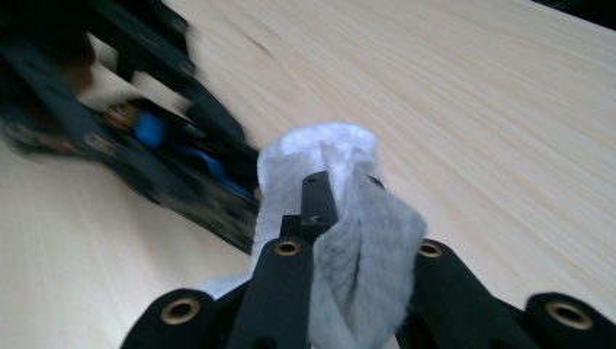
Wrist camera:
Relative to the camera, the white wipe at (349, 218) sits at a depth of 81 millimetres.
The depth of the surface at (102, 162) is 132 millimetres.
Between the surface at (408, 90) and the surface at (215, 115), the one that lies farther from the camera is the surface at (408, 90).
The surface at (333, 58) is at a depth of 299 millimetres.
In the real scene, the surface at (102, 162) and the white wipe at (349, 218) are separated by 111 millimetres, point to point.
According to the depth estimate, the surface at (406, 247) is 69 millimetres from the camera.
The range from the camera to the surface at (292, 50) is 308 millimetres.
